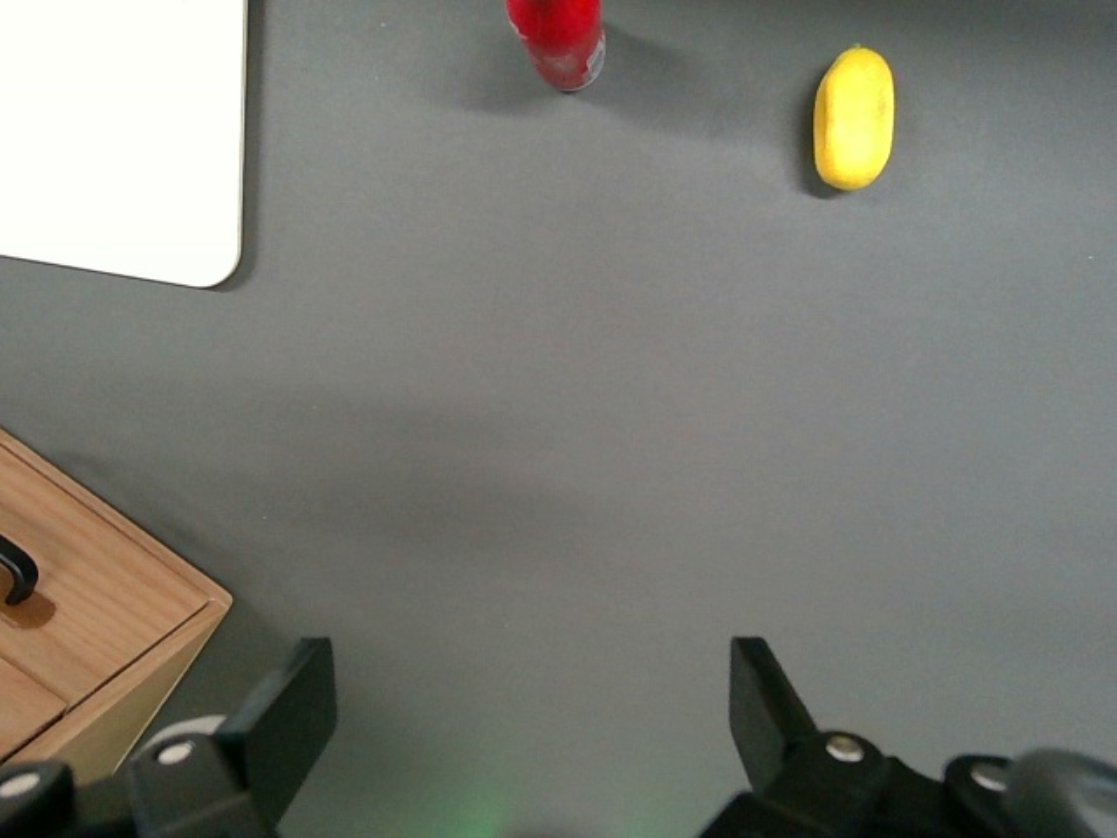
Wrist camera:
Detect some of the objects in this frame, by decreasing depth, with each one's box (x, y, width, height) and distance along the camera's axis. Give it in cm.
white board: [0, 0, 246, 286]; 49.9 cm
wooden drawer box: [0, 431, 230, 351]; 49.1 cm
yellow toy fruit: [813, 45, 82, 145]; 41.7 cm
red can: [506, 0, 100, 93]; 35.9 cm

